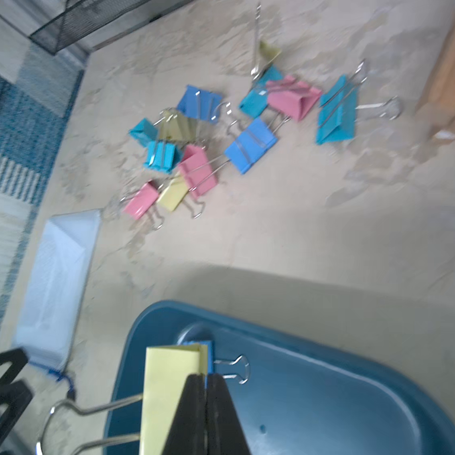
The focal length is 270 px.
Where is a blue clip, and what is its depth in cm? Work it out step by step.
Location: (197, 106)
Endpoints: (181, 98), (216, 109)
Apparent span = sqrt((216 - 181)^2 + (109 - 98)^2) = 37 px
Real span ≈ 4.8 cm
Distance from the camera = focal length * real span / apparent span = 270 * 4.8 / 37 = 35.0 cm
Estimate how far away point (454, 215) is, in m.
0.203
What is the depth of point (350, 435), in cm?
20.2
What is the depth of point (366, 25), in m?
0.281
